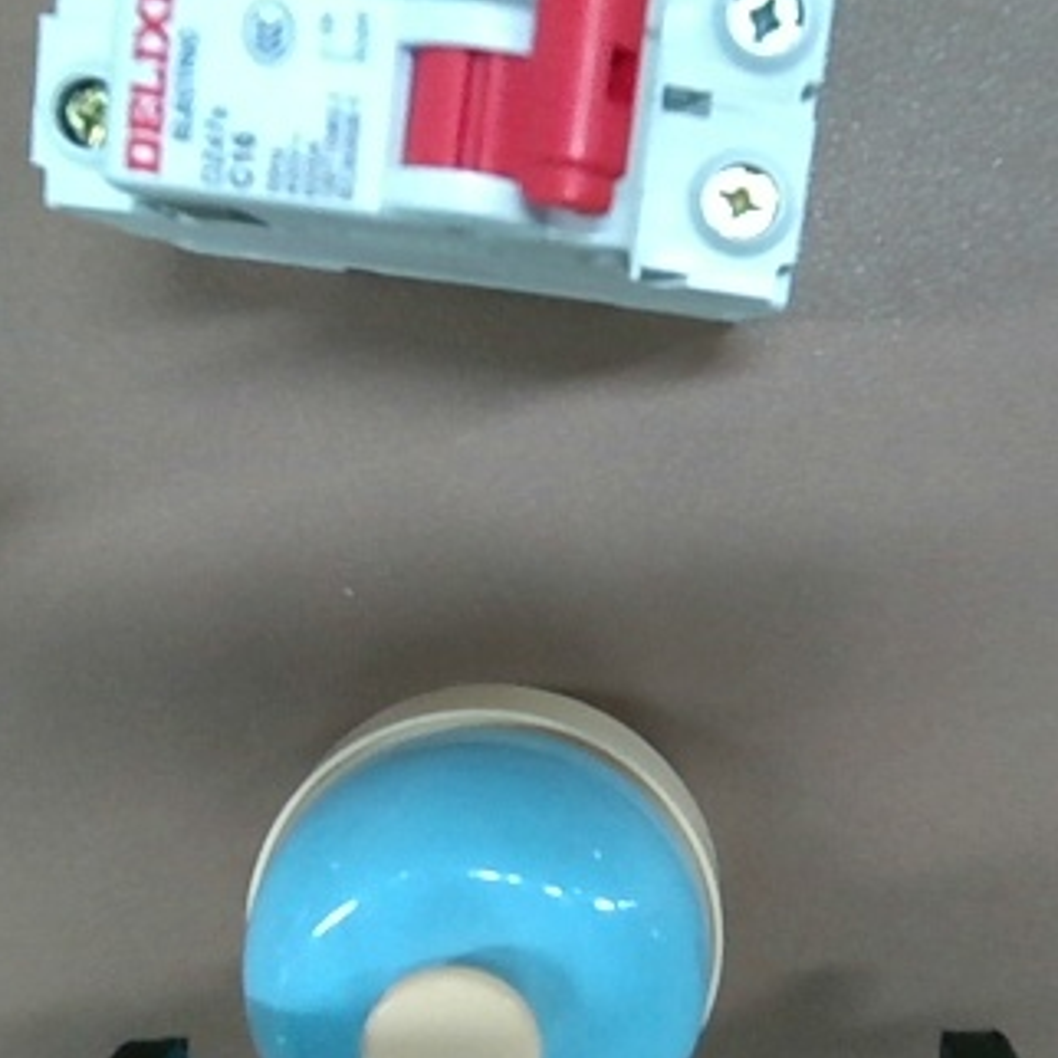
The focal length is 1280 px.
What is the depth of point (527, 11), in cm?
9.9
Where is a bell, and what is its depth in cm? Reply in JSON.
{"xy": [487, 987], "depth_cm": 14.2}
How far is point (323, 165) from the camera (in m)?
0.10
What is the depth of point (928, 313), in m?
0.17
